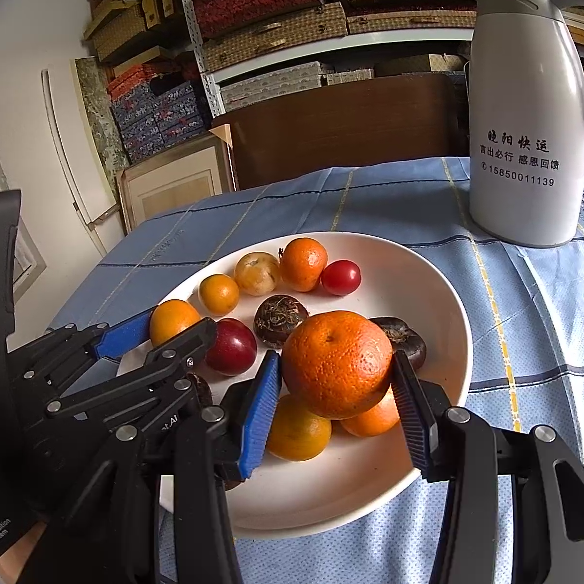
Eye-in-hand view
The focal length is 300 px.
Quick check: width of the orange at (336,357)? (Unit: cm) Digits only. 4
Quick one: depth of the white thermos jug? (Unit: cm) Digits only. 18
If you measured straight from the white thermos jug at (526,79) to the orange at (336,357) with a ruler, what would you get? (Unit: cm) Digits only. 27
